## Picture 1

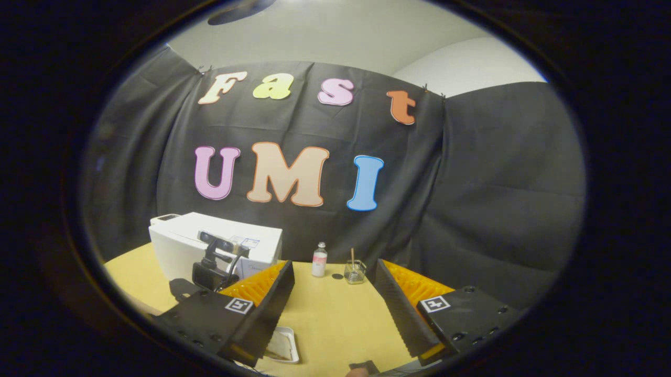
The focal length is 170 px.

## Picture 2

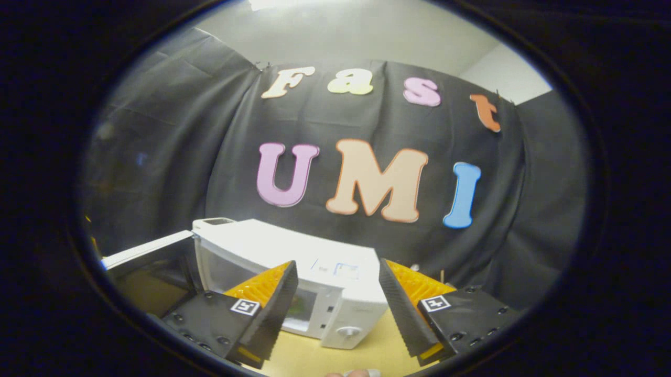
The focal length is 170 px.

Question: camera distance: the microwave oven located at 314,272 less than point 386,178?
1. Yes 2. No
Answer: 1

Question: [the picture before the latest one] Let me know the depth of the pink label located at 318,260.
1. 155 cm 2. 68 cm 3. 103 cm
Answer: 2

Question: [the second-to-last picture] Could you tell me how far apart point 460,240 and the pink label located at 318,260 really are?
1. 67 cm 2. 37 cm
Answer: 1

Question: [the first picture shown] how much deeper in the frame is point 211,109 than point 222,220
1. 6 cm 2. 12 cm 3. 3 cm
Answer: 2

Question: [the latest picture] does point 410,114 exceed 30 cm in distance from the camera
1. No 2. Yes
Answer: 2

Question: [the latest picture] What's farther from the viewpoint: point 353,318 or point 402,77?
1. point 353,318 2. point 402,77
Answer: 2

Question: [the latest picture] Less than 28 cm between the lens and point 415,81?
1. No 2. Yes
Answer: 1

